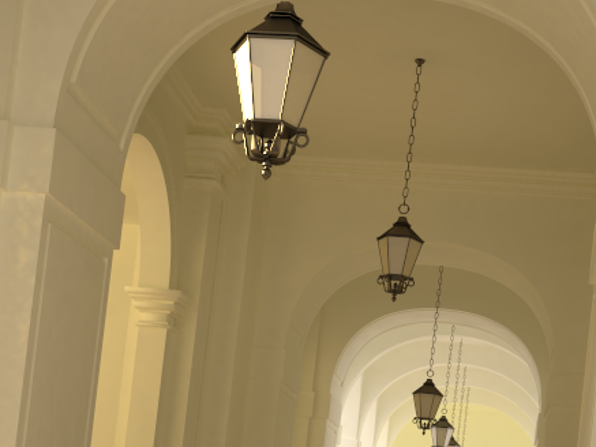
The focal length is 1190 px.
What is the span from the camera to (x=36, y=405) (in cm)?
791

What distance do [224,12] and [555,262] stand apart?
25.4ft

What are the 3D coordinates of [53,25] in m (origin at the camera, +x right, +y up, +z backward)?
(-1.59, 1.25, -8.30)

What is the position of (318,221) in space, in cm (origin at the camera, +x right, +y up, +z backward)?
(28, 1, -1658)

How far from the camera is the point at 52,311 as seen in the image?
26.8 feet

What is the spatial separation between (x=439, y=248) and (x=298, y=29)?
10681 millimetres

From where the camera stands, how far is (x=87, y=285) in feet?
28.9

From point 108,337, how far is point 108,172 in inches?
496

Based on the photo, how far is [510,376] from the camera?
2898 centimetres

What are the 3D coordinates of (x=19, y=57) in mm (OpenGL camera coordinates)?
(-1820, 1046, -8285)

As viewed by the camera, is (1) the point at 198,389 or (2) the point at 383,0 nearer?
(2) the point at 383,0

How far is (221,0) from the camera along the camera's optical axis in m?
9.36

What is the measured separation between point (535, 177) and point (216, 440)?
5401mm

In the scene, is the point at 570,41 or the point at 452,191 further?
the point at 452,191

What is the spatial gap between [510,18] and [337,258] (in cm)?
758

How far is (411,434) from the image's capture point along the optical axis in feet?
138

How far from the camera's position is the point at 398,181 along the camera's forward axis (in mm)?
16468

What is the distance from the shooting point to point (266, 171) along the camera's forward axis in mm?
6118

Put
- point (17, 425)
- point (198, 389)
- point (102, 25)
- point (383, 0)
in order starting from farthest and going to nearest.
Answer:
point (198, 389)
point (383, 0)
point (102, 25)
point (17, 425)

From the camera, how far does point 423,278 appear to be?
68.0ft

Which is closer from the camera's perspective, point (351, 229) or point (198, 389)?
point (198, 389)

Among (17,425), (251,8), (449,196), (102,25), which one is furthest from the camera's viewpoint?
(449,196)

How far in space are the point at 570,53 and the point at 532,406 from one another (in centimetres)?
2490
